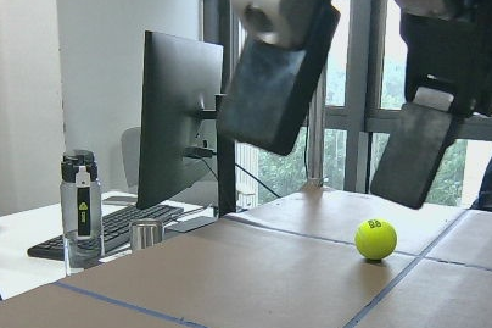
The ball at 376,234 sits 88 cm from the camera.
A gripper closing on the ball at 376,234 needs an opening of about 7 cm.
